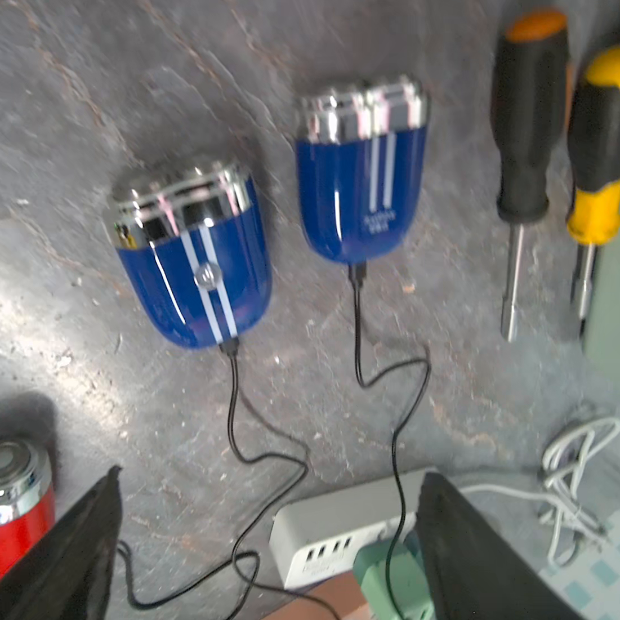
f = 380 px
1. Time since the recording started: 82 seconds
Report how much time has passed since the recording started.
82 seconds
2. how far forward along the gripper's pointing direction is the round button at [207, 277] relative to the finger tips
Close to 65 mm.
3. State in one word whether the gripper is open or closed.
open
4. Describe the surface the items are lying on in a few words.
grey marbled surface
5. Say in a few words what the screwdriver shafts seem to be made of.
shiny metal
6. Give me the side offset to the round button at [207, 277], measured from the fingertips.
Approximately 22 mm left.
